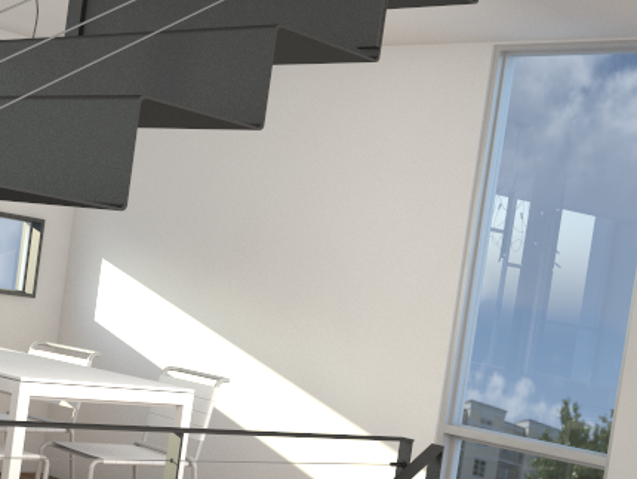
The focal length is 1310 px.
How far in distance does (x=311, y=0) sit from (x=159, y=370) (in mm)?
4163

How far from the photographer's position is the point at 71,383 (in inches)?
164

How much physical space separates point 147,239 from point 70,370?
2.00m

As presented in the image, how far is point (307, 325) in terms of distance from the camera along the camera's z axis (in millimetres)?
5750

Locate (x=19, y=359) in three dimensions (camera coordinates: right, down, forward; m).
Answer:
(-1.09, 0.44, 4.80)

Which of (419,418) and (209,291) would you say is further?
(209,291)

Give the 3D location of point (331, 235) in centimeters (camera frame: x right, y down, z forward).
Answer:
(6, -2, 573)

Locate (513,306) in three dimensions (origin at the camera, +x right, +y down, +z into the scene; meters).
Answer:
(0.76, 0.26, 5.10)

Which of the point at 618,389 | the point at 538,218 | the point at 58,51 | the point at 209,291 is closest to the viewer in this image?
the point at 58,51

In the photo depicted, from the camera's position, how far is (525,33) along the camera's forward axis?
5.04 metres

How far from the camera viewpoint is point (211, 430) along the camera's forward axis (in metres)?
3.42

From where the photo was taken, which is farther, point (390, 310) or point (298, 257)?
point (298, 257)

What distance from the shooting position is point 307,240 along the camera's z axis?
5.82 metres

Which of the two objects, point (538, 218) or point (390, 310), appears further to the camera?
point (390, 310)

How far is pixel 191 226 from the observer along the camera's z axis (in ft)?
20.9

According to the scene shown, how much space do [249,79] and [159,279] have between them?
4.40 m

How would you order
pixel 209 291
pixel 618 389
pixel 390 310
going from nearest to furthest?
pixel 618 389 < pixel 390 310 < pixel 209 291

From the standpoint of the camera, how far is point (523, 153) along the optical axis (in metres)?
5.17

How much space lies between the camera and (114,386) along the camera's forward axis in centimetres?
427

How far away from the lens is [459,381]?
17.1ft

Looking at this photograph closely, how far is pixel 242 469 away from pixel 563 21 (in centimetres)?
246

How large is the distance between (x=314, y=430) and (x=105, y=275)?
1.69 m

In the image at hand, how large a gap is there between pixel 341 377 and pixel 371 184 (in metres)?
0.82
